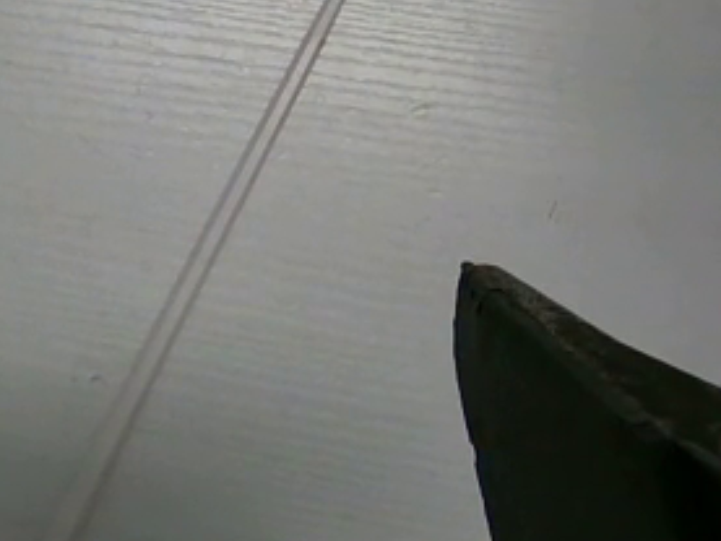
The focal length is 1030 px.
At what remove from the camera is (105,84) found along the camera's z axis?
28.8 cm

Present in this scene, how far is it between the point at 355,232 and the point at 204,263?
0.045 metres

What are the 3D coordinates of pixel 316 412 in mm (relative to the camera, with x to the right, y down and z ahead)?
(-14, 41, 306)

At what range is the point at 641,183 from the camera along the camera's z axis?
317mm

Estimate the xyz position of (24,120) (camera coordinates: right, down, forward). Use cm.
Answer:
(-9.7, -4.3, 28.5)

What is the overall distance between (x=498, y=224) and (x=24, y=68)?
0.481ft

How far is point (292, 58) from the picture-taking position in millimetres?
297

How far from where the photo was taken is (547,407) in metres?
0.114

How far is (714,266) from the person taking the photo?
0.323 metres

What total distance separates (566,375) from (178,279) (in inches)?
7.94

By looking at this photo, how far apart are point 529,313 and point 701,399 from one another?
27 millimetres

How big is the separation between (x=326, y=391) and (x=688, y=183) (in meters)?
0.124

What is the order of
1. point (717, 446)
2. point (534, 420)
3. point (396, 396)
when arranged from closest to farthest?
point (717, 446) < point (534, 420) < point (396, 396)

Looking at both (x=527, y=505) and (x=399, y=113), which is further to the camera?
(x=399, y=113)

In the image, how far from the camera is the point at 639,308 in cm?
32.0

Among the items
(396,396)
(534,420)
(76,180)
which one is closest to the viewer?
(534,420)

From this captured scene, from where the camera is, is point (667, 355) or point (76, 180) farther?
point (667, 355)

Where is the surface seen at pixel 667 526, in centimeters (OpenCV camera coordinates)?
(2.4, 2.0, 8.7)

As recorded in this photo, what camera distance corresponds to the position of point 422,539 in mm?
314

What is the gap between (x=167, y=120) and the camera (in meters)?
0.292

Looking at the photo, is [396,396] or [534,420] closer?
[534,420]

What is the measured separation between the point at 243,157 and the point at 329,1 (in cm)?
5.3

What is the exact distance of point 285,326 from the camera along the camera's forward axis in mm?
302
